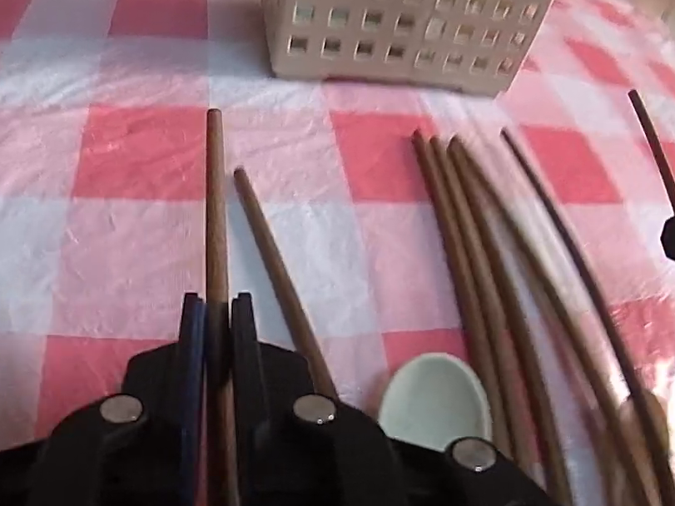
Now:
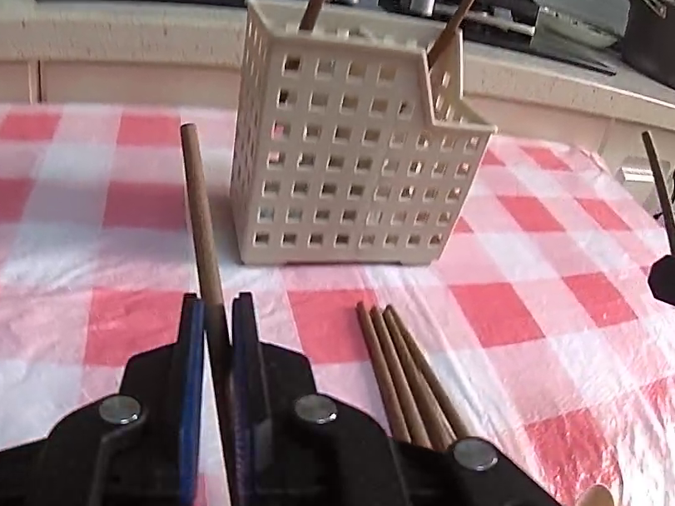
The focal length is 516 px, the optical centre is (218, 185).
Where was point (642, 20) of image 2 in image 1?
out of view
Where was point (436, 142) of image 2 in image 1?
out of view
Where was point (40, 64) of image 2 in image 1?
out of view
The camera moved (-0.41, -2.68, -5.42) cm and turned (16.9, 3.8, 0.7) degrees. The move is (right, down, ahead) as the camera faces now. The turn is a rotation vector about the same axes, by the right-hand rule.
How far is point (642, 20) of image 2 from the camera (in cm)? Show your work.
Same point in image 1: out of view, so can't triangulate
Depth ≈ 68.7 cm
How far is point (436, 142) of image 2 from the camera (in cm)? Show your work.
Same point in image 1: out of view, so can't triangulate
Depth ≈ 27.6 cm
